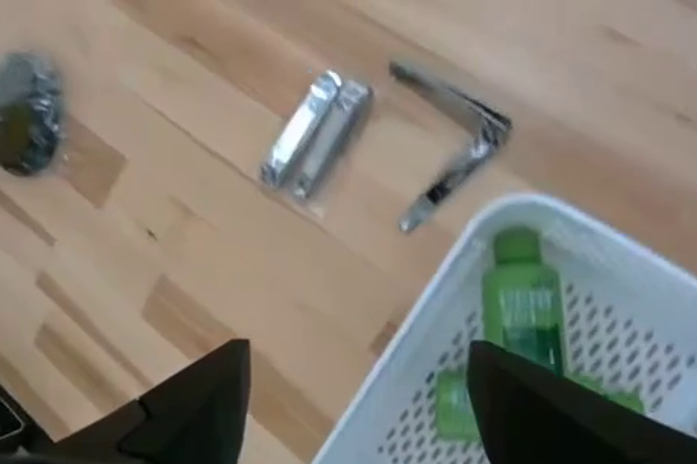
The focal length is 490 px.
The lateral offset of the silver nail clipper @ [479, 119] from the gripper fingertips is 82 mm right.
In the end effector frame, the vertical misalignment between the approach axis and the silver nail clipper @ [479, 119] is 41 mm up.
The approach-axis offset between the TCP and the silver nail clipper @ [479, 119] is 193 mm.
